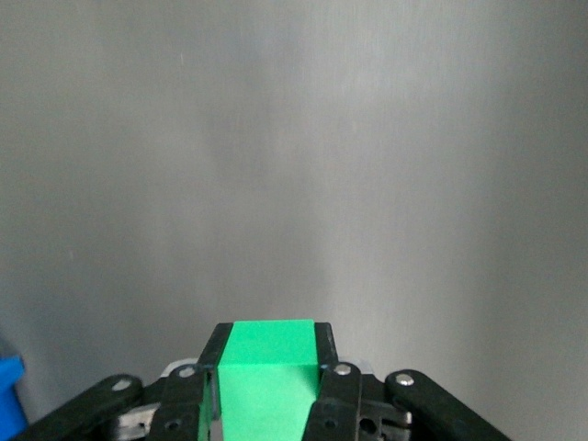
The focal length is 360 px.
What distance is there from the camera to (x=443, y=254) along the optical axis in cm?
28.8

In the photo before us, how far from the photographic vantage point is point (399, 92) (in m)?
0.259

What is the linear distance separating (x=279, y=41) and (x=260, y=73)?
0.025 meters

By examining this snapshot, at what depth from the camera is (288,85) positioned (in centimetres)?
26.1

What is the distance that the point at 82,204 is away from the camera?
0.290 metres

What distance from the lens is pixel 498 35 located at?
247 mm

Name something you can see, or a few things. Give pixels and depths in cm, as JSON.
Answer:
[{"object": "green cube", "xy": [269, 372], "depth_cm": 12.4}]

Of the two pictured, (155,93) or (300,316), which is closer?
(155,93)

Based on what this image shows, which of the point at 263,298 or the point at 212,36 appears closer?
the point at 212,36

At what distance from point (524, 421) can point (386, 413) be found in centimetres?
31.3

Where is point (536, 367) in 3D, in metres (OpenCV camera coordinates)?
(0.211, 0.127, 0.311)

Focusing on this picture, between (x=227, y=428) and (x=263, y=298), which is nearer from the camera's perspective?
(x=227, y=428)

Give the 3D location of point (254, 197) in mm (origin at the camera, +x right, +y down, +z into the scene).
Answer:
(-33, -22, 283)

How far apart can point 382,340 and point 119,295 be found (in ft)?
0.763

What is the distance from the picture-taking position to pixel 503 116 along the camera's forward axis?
26.0 centimetres

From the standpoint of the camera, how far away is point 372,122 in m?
0.265

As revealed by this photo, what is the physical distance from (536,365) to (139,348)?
35.4cm

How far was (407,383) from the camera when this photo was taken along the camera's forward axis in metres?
0.106
